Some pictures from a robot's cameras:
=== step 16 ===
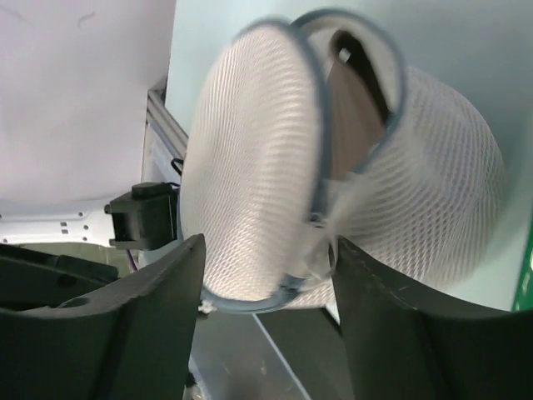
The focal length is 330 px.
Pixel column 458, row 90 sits 22.4 centimeters from the camera.
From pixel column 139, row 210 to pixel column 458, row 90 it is 37.5 centimeters.
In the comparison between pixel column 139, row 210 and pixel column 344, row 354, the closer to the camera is pixel column 344, row 354.
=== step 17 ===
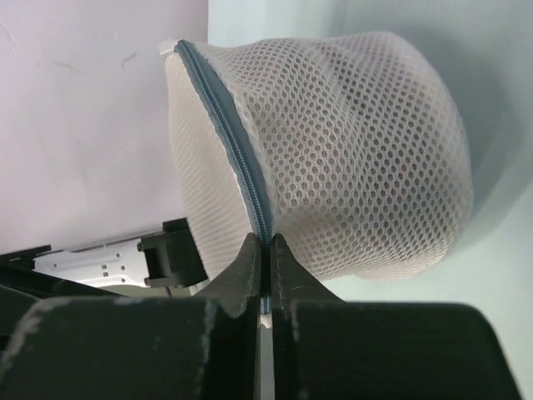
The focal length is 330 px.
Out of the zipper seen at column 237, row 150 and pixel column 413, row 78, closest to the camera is the zipper seen at column 237, row 150.
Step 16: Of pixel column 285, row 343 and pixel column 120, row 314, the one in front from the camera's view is pixel column 120, row 314.
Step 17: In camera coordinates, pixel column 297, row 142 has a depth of 14.3 centimeters.
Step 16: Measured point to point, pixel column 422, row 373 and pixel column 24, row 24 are 64.9 centimeters apart.
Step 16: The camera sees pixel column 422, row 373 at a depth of 6.0 centimeters.
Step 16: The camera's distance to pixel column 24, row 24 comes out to 49.0 centimeters.
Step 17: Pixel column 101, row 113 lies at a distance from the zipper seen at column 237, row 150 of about 54.7 centimeters.
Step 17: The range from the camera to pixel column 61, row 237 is 69.2 centimeters.
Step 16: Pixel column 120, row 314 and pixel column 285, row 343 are 42.2 centimeters apart.
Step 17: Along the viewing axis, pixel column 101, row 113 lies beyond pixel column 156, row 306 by 54.6 centimeters.
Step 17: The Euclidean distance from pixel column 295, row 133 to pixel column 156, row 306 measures 11.8 centimeters.
